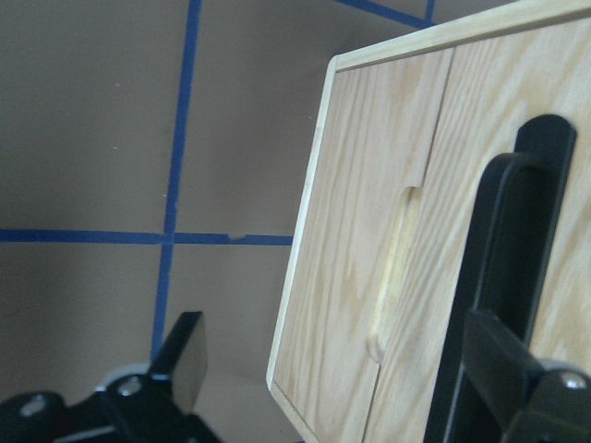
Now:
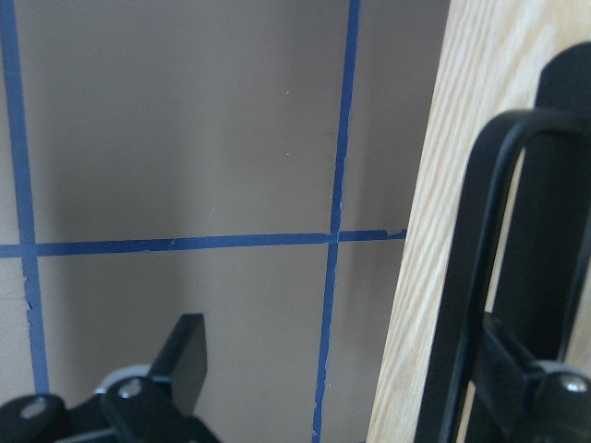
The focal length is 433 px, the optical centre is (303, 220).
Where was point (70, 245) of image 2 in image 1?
out of view
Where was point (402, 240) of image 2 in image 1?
[248, 247]
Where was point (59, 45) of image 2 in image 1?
out of view
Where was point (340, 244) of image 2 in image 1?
[175, 246]
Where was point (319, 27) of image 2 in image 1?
[154, 23]
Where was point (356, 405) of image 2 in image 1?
hidden
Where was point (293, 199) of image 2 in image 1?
[121, 194]
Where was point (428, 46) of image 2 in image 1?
[271, 57]
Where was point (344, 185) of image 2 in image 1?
[181, 185]
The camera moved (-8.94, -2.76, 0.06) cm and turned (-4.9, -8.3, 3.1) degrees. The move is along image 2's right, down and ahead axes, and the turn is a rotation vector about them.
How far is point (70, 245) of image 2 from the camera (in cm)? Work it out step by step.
In image 1: out of view, so can't triangulate
Estimated depth ≈ 31.9 cm
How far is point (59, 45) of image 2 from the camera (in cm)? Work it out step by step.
In image 1: out of view, so can't triangulate
Estimated depth ≈ 28.5 cm
